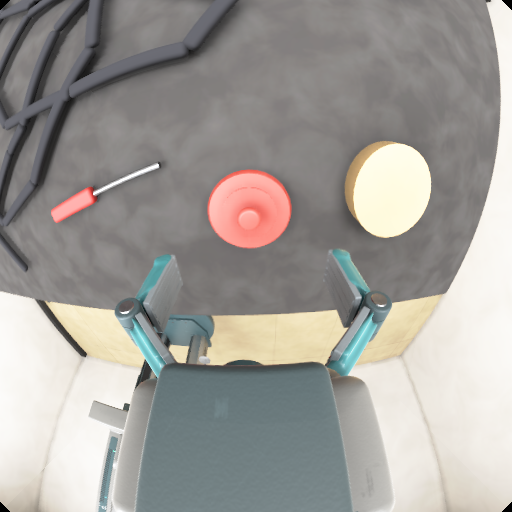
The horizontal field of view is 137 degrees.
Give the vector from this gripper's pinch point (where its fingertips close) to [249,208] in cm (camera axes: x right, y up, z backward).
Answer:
(-0.3, 4.8, -4.7)

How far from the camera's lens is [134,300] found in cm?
9.3

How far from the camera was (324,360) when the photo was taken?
181.9 cm

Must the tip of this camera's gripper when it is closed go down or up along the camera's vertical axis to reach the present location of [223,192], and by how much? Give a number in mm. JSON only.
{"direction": "up", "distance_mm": 65}

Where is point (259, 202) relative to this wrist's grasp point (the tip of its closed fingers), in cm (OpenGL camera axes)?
(0.6, 5.6, -5.8)

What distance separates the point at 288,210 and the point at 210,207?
0.245ft

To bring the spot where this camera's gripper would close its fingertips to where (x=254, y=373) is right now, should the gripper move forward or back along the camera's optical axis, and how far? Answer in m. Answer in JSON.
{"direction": "back", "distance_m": 0.104}

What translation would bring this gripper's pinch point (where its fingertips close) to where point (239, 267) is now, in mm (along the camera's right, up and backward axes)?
(-17, -6, -112)

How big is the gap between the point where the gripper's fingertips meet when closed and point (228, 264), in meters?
0.113

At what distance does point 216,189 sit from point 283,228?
76mm

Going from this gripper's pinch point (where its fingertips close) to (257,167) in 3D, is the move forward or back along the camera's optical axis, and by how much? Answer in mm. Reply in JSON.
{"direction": "forward", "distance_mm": 48}

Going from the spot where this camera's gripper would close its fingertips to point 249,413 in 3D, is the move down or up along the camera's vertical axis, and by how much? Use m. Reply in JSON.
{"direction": "down", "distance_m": 0.017}

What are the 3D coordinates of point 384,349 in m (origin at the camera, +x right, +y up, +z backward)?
(1.347, -0.980, -1.812)

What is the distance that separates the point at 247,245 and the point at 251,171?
0.077 m

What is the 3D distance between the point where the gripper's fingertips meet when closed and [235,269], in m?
0.115

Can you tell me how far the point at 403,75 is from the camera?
121 millimetres

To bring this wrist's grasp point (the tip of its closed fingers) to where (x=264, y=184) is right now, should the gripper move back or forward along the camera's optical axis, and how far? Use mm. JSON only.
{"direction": "forward", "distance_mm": 50}

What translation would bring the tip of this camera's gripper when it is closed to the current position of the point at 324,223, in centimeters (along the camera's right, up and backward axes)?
(7.5, 4.1, -8.1)

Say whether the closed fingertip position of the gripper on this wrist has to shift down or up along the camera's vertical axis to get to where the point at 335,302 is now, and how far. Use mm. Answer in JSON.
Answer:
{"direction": "down", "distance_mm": 20}

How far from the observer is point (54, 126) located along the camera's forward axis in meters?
0.124
